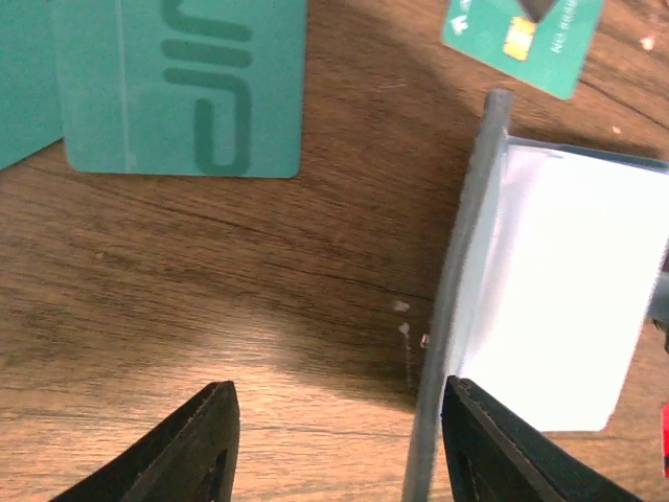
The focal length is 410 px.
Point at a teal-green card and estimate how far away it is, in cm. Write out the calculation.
Position in the image: (178, 86)
Opposite edges: (60, 88), (302, 88)
Apparent size = 302 - 60 = 242 px
Real size ~ 5.5 cm
Depth = focal length * real size / apparent size = 410 * 5.5 / 242 = 9.3 cm
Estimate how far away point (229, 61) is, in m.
0.10
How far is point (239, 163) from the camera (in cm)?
10.5
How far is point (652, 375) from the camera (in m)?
0.20
